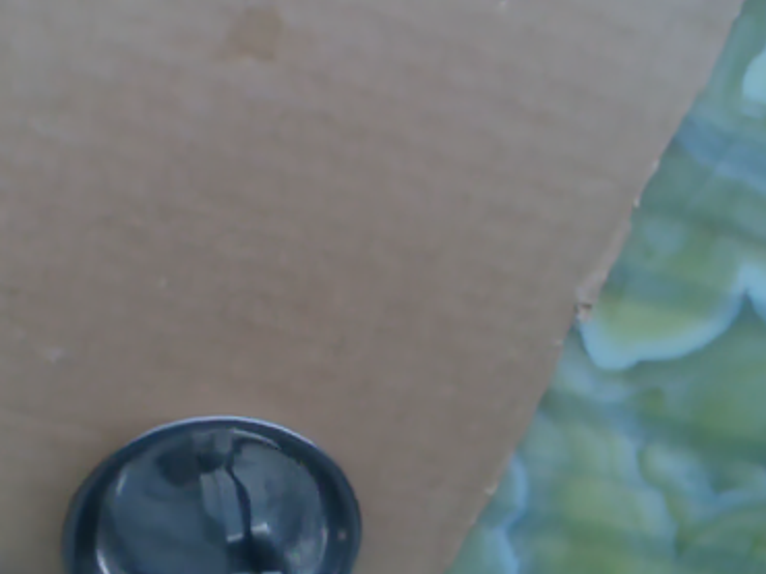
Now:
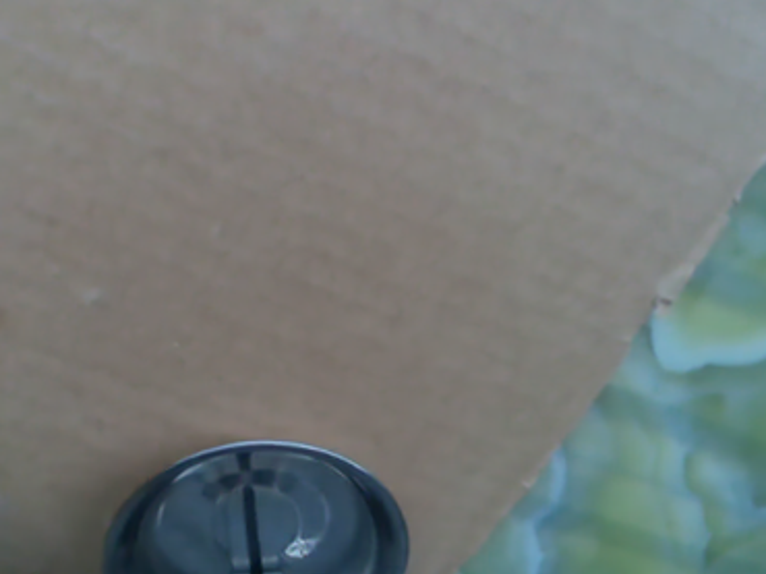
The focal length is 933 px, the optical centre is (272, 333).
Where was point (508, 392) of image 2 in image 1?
[454, 406]
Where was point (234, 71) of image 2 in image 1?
[158, 140]
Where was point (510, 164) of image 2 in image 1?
[420, 196]
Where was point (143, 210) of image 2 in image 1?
[93, 272]
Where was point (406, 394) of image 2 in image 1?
[359, 417]
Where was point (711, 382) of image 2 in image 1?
[647, 377]
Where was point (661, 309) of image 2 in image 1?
[584, 313]
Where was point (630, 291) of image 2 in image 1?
[552, 299]
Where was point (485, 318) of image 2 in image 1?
[421, 338]
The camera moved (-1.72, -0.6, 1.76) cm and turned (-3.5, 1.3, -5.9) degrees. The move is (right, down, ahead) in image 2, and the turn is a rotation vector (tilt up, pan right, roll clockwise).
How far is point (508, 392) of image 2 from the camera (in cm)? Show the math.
Same point in image 1: (454, 406)
Lens distortion: small
With the camera's turn undone = (454, 406) rotated by (3.5, -1.3, 5.9) degrees = (426, 366)
Disparity in x = 426 − 508 = -82 px
Pixels from centre = 426 − 272 = 154 px
Depth = (focal length × move right − pixels from centre × move ahead) / disparity = (933 × (-1.72) − 154 × 1.76) / (-82) = (-1604.76 − 271.04) / (-82) = -1875.8 / (-82) = 22.9 cm
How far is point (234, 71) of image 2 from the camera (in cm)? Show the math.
Same point in image 1: (158, 140)
Lens distortion: small
With the camera's turn undone = (158, 140) rotated by (3.5, -1.3, 5.9) degrees = (158, 67)
Disparity in x = 158 − 234 = -76 px
Pixels from centre = 158 − 272 = -114 px
Depth = (focal length × move right − pixels from centre × move ahead) / disparity = (933 × (-1.72) − (-114) × 1.76) / (-76) = (-1604.76 − (-200.64)) / (-76) = -1404.12 / (-76) = 18.5 cm
